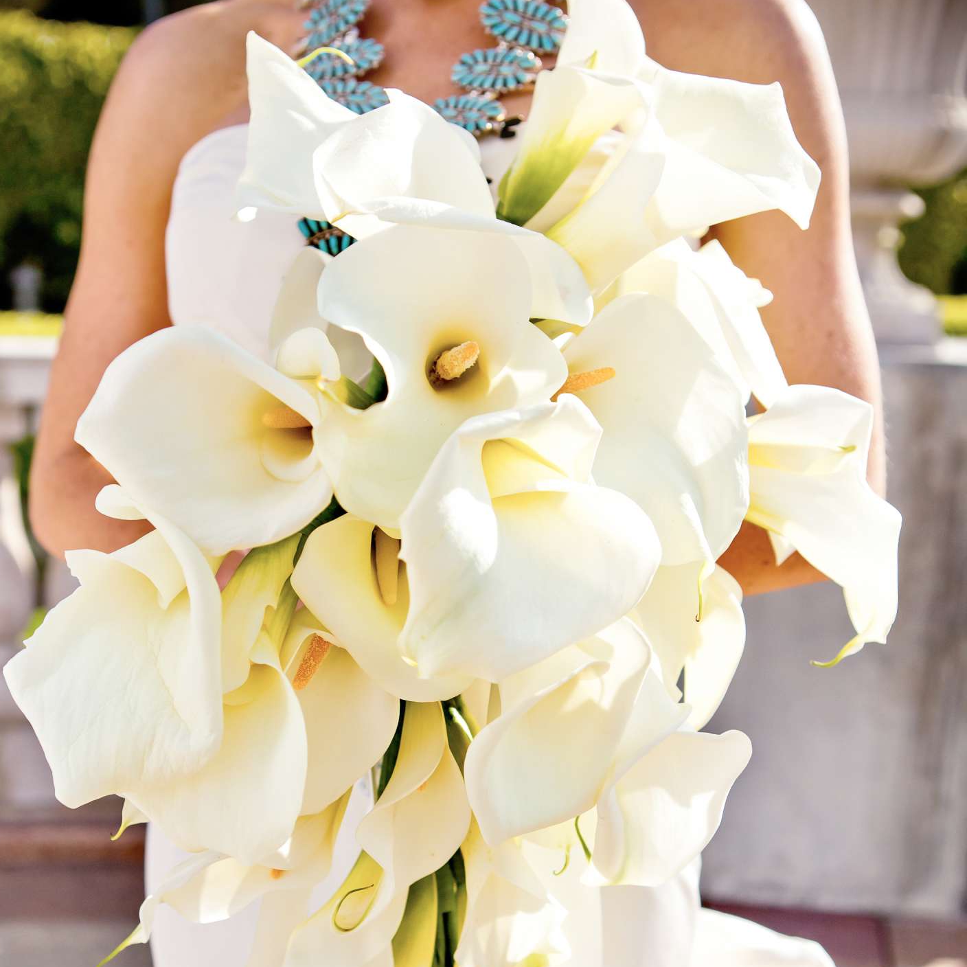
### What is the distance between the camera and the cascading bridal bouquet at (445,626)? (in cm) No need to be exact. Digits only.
81

